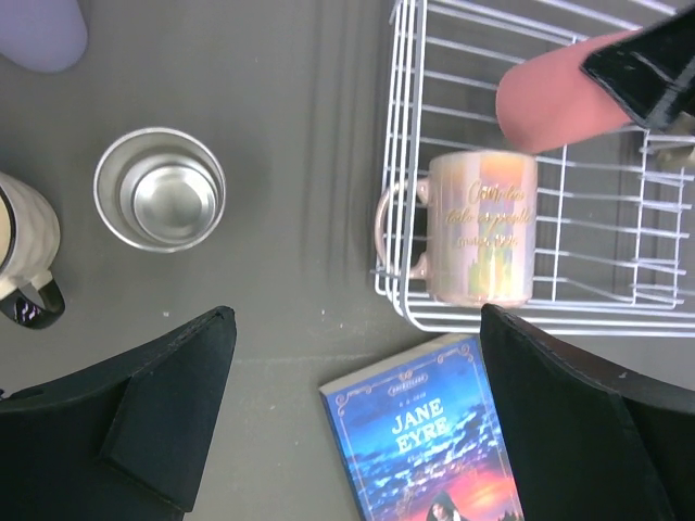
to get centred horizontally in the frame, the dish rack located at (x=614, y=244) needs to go left.
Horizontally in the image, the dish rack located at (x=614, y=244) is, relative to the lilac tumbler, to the right.
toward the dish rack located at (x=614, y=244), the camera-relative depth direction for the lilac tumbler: farther
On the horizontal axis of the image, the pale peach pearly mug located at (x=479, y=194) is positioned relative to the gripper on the right.
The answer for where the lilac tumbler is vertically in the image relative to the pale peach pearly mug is up.
